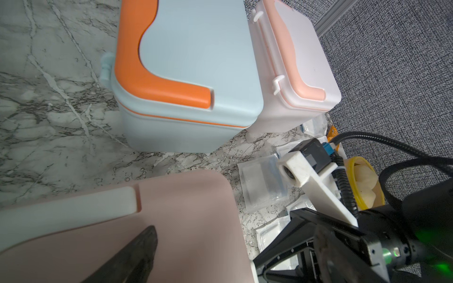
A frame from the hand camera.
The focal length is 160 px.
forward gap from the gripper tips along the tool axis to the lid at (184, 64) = 3.4 inches
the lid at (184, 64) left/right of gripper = left
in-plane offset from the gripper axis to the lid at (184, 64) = left by 1.6 inches, then up by 3.3 inches
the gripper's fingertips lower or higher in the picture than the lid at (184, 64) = lower
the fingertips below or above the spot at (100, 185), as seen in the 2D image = below
